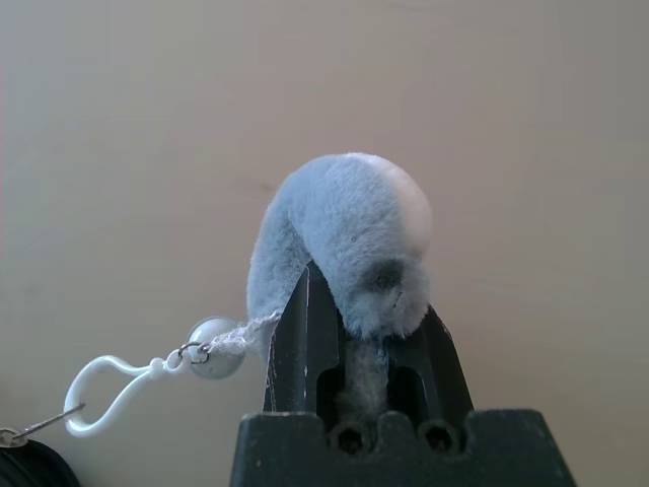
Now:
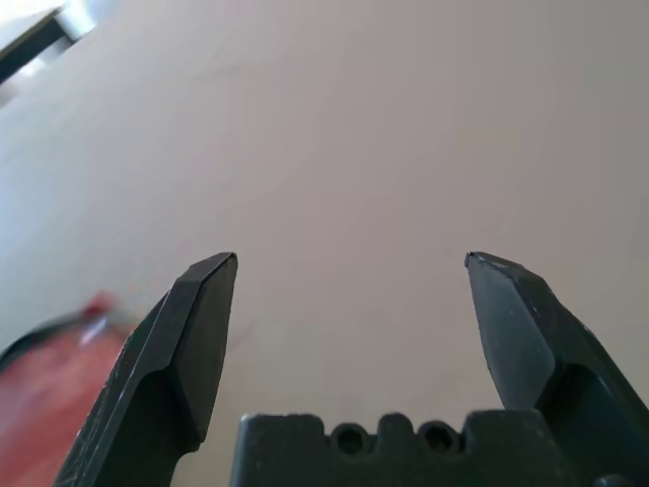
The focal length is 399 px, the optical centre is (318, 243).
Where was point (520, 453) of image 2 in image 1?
on the gripper
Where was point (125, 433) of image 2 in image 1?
on the gripper
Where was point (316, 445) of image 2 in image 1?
on the gripper
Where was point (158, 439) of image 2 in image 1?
on the gripper
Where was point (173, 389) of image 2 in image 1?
on the gripper
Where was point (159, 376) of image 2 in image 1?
on the gripper
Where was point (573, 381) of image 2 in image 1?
on the gripper
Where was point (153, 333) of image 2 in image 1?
on the gripper
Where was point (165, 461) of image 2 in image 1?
on the gripper
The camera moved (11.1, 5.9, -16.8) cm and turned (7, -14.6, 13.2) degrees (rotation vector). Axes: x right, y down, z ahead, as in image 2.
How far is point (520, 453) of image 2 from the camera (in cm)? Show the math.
Same point in image 1: it moves with the camera, so can't triangulate
Estimated depth ≈ 5.7 cm
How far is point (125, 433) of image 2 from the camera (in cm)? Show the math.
Same point in image 1: it moves with the camera, so can't triangulate
Estimated depth ≈ 6.6 cm
